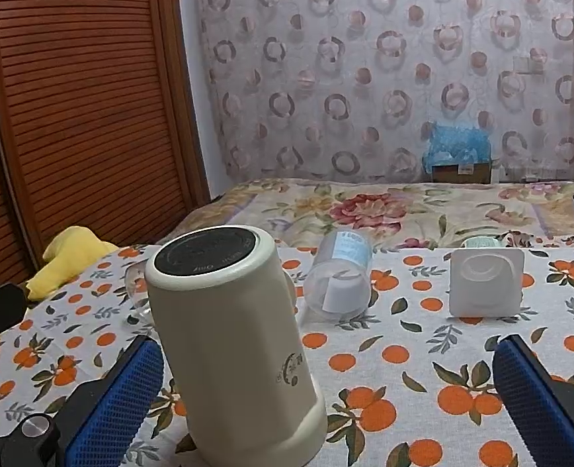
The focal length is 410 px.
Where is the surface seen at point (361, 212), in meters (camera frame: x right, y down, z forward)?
(0.244, -0.067, 1.323)

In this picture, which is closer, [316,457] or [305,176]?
[316,457]

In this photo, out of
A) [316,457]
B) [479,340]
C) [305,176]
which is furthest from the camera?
[305,176]

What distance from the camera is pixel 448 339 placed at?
0.980ft

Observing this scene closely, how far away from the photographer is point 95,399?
0.08 meters

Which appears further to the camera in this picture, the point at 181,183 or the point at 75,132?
the point at 181,183

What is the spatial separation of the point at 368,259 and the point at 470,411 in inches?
6.86

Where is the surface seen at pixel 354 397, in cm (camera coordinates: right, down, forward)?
(4.5, 11.4, 26.4)

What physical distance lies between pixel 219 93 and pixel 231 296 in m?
2.40

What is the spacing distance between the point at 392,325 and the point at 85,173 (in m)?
1.03

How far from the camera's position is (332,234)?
395mm

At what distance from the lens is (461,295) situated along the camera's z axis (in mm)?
316

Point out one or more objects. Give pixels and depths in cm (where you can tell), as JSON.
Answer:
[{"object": "white square container", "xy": [486, 279], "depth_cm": 30.6}, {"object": "clear plastic cup", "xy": [340, 274]}]

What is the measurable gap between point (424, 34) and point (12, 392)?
7.160 ft

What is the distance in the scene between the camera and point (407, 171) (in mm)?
2182

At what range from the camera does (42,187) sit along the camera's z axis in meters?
0.92

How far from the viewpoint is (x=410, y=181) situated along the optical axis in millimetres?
2194

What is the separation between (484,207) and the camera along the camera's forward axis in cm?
120.1
